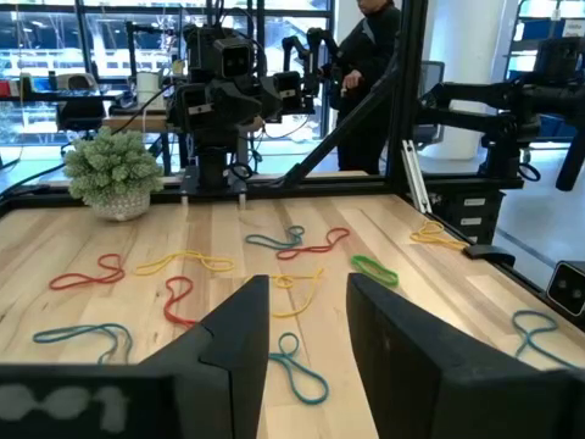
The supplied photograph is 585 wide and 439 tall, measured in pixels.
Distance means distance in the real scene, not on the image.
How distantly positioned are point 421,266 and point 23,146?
4800mm

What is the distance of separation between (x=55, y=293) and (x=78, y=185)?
206 mm

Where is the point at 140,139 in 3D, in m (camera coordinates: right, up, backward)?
(-0.249, 0.131, -0.636)

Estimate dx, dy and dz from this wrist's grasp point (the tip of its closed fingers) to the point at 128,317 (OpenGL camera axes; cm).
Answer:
(-17.6, -8.2, -29.1)

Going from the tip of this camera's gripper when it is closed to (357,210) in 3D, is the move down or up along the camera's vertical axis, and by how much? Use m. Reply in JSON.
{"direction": "up", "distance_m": 0.037}

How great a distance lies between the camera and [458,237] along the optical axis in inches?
24.55

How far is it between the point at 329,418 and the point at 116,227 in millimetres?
477

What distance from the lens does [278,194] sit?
2.580 ft

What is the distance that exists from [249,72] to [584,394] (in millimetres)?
592

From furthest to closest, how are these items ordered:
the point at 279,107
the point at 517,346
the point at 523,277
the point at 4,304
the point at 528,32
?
the point at 528,32, the point at 279,107, the point at 523,277, the point at 4,304, the point at 517,346

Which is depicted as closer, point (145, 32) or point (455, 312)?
point (455, 312)

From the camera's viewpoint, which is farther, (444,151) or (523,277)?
(444,151)

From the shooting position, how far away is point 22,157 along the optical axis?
4.129 meters

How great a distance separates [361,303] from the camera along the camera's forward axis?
0.306 feet

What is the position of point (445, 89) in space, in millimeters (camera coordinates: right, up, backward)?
(320, 272, -842)

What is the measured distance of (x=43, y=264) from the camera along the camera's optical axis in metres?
0.503

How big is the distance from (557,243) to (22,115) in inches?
192.11

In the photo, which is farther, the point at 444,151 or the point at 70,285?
the point at 444,151

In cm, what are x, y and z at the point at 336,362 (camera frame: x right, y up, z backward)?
(3.9, -12.6, -34.7)

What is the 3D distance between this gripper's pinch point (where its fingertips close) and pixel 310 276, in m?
0.385

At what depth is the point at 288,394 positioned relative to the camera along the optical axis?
1.019 feet

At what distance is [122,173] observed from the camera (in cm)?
58.8

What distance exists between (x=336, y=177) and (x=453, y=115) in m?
0.271

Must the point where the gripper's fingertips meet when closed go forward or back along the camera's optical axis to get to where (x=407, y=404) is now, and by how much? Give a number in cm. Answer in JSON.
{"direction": "back", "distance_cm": 3.8}

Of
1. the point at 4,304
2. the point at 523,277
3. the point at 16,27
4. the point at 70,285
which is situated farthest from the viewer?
the point at 16,27

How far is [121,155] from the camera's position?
599 millimetres

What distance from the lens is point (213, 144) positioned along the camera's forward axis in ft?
2.367
